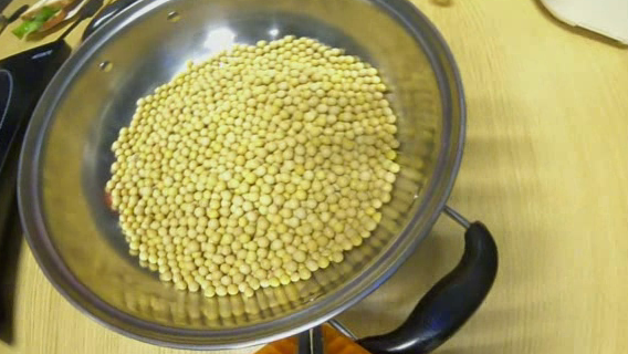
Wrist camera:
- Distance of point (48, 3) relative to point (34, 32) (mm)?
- 72 mm
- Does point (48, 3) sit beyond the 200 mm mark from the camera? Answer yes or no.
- yes
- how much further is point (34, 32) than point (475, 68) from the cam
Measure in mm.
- 121 mm
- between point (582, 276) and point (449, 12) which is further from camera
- point (449, 12)
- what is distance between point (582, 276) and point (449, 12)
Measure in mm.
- 268 mm
